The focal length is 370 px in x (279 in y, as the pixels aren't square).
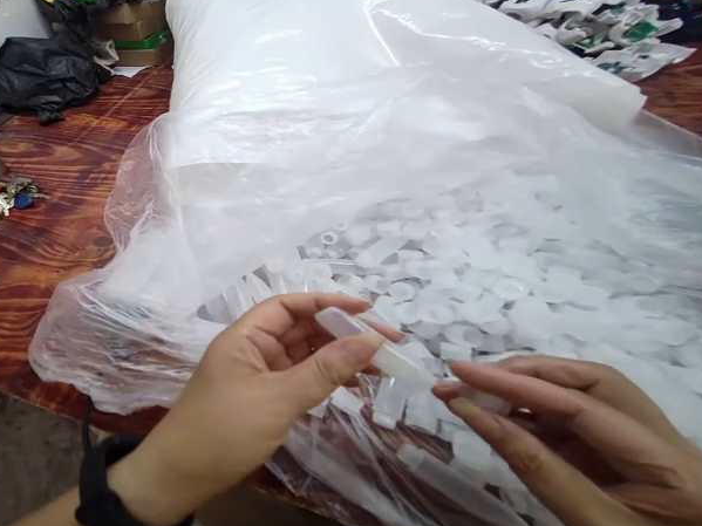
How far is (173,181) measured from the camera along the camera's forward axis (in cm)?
28.4

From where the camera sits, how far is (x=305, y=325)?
9.26 inches

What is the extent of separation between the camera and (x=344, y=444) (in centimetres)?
30.3

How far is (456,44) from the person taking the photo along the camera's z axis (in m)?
0.380

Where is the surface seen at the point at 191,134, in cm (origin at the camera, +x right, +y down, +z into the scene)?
(-13.6, -15.5, 30.1)

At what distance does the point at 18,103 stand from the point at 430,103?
27.29 inches

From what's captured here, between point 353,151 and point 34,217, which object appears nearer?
point 353,151

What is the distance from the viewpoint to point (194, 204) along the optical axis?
0.301 m

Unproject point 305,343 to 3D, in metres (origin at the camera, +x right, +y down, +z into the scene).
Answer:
(-0.028, 0.063, 0.245)

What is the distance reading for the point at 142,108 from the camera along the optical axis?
21.56 inches

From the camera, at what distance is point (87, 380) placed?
25.5 centimetres

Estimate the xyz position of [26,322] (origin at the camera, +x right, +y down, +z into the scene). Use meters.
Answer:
(-0.300, 0.087, 0.295)

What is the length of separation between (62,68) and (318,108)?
556mm

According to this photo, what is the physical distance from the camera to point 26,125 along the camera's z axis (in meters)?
0.477

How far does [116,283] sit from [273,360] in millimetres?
139

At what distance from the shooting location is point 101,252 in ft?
1.165

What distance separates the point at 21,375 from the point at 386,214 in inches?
15.32

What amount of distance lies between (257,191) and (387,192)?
0.107 metres

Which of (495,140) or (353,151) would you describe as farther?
(495,140)

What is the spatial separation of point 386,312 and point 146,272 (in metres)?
0.195
